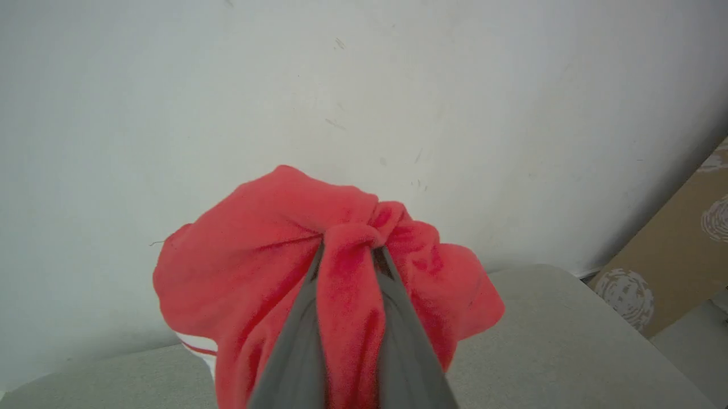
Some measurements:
farther of the point at (380, 42) and the point at (470, 122): The point at (470, 122).
depth to the point at (559, 184): 66.6 cm.
further back: the point at (647, 288) or the point at (412, 149): The point at (647, 288).
viewer distance to the point at (656, 141): 67.7 cm.
the point at (127, 98) camera depth: 30.3 cm.
3D dist the point at (559, 184) to the point at (127, 98): 82.2 cm.
